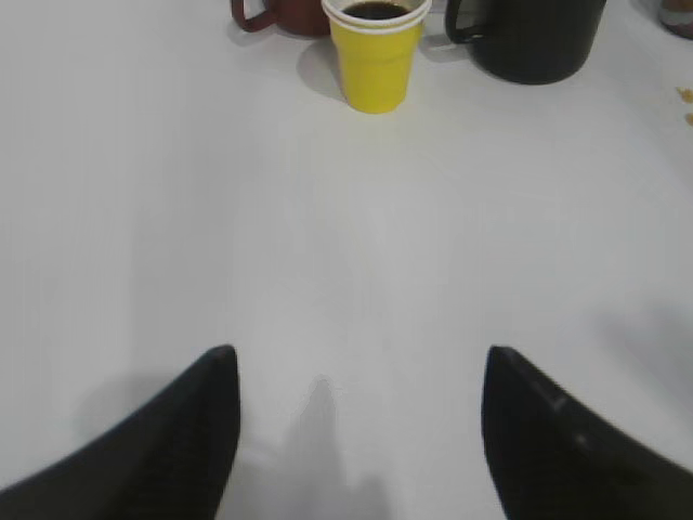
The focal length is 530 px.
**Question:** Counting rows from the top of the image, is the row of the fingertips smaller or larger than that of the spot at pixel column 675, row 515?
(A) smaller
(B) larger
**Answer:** (A)

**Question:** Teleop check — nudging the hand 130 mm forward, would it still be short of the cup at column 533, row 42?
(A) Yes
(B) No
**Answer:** (A)

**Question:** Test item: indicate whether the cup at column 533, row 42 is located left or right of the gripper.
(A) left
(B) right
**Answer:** (B)

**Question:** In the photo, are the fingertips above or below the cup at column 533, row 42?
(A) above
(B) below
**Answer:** (B)

